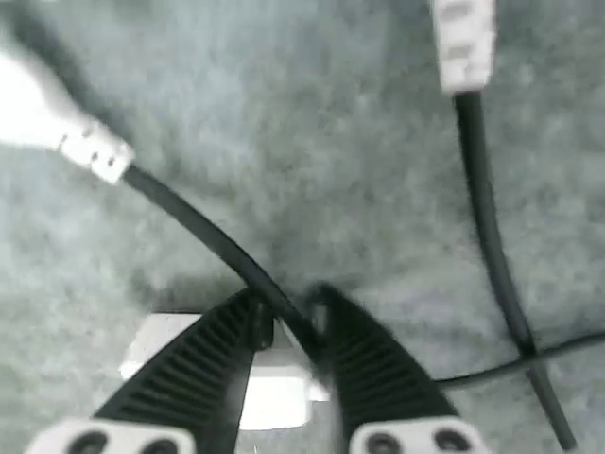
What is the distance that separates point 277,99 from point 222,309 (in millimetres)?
54

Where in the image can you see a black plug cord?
[189,221]

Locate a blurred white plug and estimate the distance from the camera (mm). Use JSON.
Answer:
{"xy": [56, 119], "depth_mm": 92}

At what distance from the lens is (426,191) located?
0.108 meters

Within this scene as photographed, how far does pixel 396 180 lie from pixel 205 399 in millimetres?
66

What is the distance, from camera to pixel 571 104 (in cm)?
9.8

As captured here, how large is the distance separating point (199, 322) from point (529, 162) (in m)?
0.090

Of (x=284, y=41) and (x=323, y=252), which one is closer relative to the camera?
(x=284, y=41)

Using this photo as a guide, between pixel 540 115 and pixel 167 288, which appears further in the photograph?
pixel 167 288

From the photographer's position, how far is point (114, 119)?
101 mm

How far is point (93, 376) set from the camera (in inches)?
5.63

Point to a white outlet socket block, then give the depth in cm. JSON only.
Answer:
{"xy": [155, 335], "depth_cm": 11.5}

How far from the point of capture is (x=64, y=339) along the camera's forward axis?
135 mm

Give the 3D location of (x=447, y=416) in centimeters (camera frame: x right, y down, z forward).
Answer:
(2.6, 3.6, 8.1)

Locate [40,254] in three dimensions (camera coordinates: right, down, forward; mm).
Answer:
(-76, 8, 120)

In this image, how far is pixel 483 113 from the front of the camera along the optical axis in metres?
0.099

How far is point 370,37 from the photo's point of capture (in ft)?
0.301

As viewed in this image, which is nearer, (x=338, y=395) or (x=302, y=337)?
(x=338, y=395)

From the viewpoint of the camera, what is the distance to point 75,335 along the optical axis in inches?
5.28

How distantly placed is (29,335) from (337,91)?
121mm
